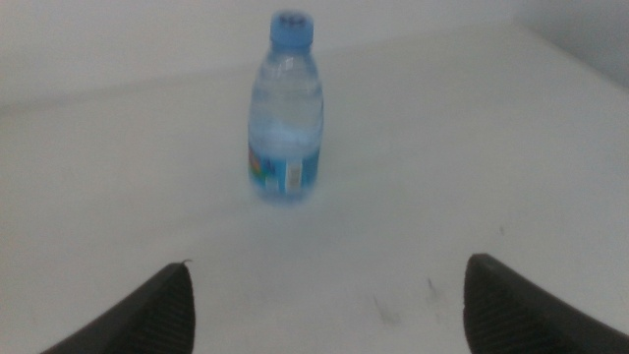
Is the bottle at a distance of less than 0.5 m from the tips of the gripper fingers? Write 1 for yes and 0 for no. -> 1
